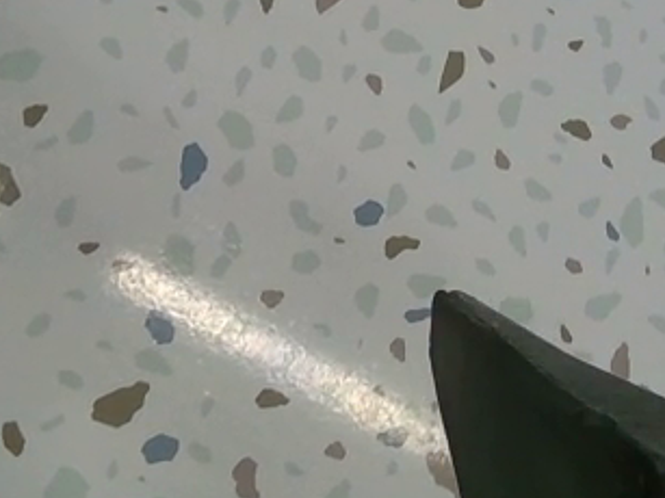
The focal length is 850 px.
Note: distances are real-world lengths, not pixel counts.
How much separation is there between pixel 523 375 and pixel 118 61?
30.4cm

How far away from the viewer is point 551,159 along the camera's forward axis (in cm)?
45.6

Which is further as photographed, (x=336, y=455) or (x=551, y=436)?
(x=336, y=455)

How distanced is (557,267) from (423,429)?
0.112 meters

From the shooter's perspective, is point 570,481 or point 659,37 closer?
point 570,481

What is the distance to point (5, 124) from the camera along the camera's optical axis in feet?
1.140

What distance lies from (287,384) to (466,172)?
0.464 feet

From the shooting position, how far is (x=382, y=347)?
1.334 feet

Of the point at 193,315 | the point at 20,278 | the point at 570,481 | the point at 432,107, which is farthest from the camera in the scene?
the point at 432,107

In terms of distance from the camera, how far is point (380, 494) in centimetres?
39.8

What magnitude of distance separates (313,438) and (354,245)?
0.090 metres

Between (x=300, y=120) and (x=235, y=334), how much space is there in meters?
0.106

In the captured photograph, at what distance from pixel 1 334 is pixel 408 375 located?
0.187 metres

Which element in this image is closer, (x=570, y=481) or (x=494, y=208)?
(x=570, y=481)

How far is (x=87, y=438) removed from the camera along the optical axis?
1.146 feet

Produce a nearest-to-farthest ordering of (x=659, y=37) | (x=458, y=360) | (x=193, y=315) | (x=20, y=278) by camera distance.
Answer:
(x=458, y=360) → (x=20, y=278) → (x=193, y=315) → (x=659, y=37)

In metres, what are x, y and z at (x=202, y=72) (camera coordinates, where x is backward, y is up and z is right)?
(-0.385, 0.082, -0.061)

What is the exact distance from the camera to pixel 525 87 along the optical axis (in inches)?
17.93

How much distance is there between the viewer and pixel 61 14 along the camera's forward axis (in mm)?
361

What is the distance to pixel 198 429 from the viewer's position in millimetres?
368

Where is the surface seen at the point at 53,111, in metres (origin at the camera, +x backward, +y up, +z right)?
(-0.356, 0.060, -0.123)

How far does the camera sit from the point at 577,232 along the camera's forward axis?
45.7 cm

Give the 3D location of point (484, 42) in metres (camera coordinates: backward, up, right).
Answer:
(-0.448, 0.109, 0.079)
